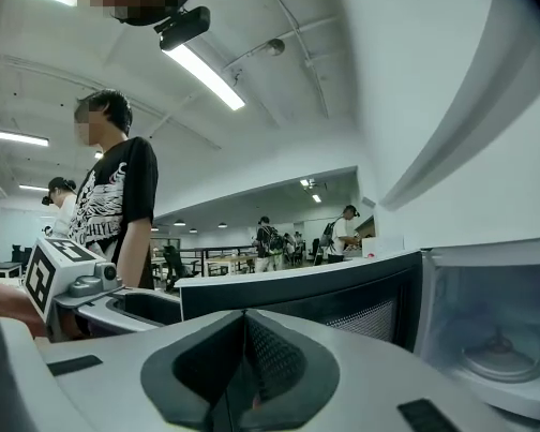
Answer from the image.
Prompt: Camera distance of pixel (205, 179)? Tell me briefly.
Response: 3.7 m from the camera.

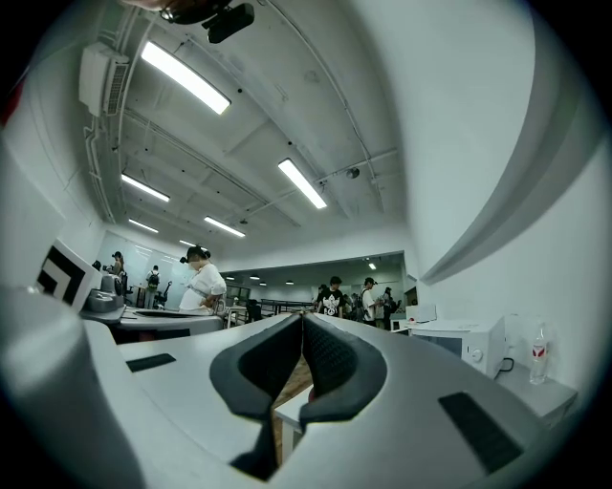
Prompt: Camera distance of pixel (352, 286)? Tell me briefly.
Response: 5.1 m from the camera.

